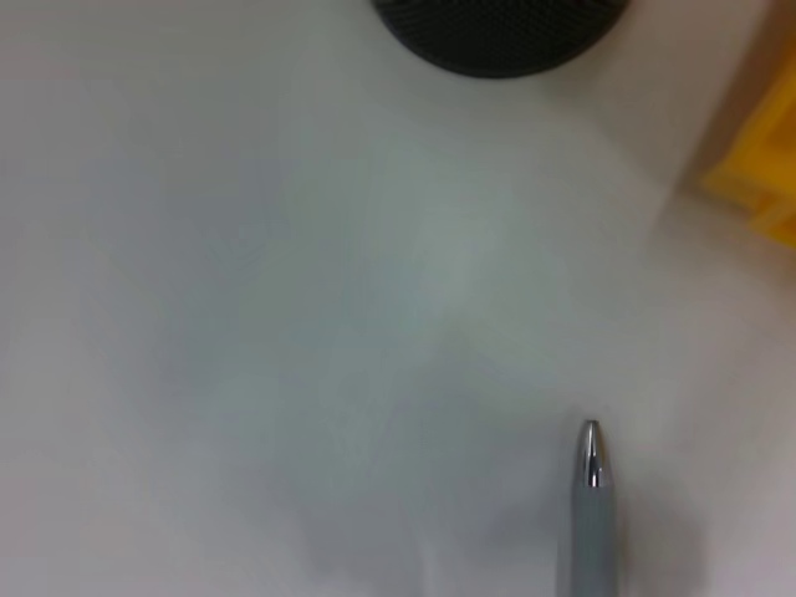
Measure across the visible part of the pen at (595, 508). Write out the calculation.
True size ~ 1.1 cm
Opposite edges: (572, 508), (615, 508)
Size in the image = 615 - 572 = 43 px
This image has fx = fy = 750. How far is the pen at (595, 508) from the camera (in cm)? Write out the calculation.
Distance = focal length * true size / size in the image = 750 * 1.1 / 43 = 19.2 cm
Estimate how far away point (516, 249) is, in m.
0.208
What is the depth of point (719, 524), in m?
0.200
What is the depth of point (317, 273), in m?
0.212
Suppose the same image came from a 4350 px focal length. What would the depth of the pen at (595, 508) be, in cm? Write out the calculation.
Distance = focal length * true size / size in the image = 4350 * 1.1 / 43 = 111.3 cm
